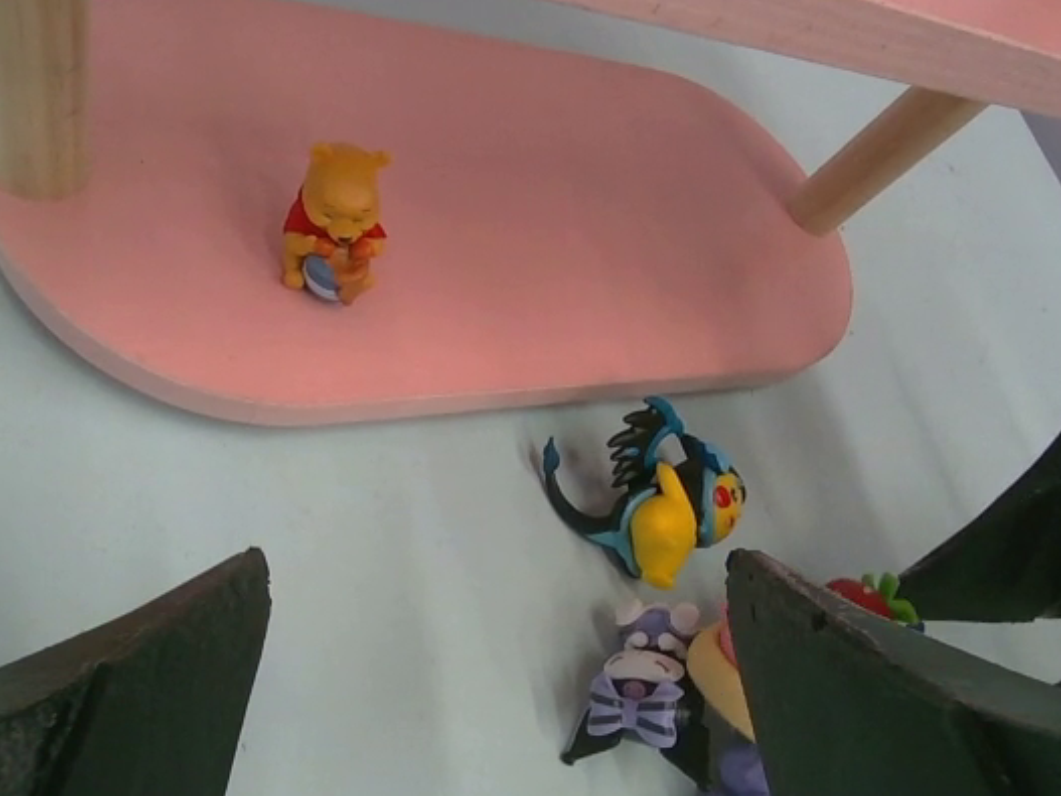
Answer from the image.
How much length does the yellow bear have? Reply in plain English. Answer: Roughly 4.7 cm at its longest.
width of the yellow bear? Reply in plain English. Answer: Just about 2.9 cm.
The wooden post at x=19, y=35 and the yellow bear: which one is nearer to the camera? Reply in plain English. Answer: The wooden post is in front.
